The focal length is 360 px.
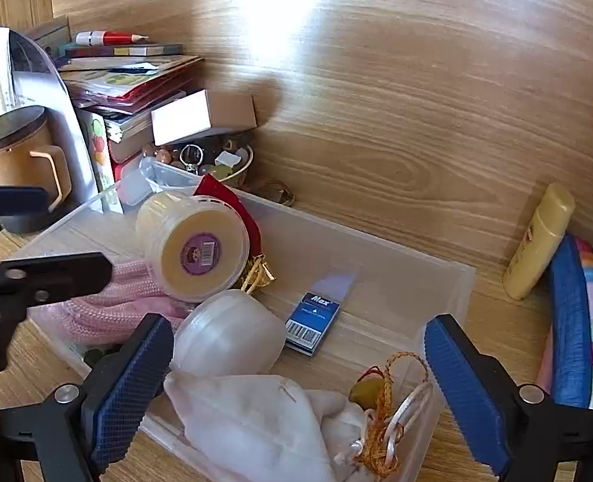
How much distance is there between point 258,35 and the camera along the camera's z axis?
29.0cm

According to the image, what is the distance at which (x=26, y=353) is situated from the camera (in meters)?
0.208

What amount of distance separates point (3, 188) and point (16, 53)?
0.473 ft

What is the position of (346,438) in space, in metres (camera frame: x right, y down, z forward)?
(0.019, 0.077, 0.125)

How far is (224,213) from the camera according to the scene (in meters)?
0.215

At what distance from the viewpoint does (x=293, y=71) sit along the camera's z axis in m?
0.297

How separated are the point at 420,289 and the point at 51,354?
0.263m

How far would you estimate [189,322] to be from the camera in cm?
17.3

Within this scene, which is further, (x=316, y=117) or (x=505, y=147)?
(x=316, y=117)

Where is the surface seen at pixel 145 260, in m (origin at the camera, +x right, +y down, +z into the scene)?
(-0.095, 0.013, 0.214)

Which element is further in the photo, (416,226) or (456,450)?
(416,226)

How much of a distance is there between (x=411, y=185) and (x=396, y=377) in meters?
0.172

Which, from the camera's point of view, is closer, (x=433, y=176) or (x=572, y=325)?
(x=572, y=325)

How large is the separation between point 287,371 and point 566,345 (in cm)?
18.4

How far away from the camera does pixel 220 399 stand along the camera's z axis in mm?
113

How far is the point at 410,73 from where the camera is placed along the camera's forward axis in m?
0.256

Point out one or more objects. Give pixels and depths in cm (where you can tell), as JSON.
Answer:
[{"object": "white cloth pouch", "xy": [274, 433], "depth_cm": 10.9}, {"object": "white round case", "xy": [227, 334], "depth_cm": 16.7}, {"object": "cream jar", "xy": [192, 247], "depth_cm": 21.1}, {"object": "clear plastic bin", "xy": [449, 305]}, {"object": "brown mug", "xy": [23, 165], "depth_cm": 26.3}, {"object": "yellow bottle", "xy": [539, 241], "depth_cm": 23.4}]

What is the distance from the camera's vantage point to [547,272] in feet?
0.798
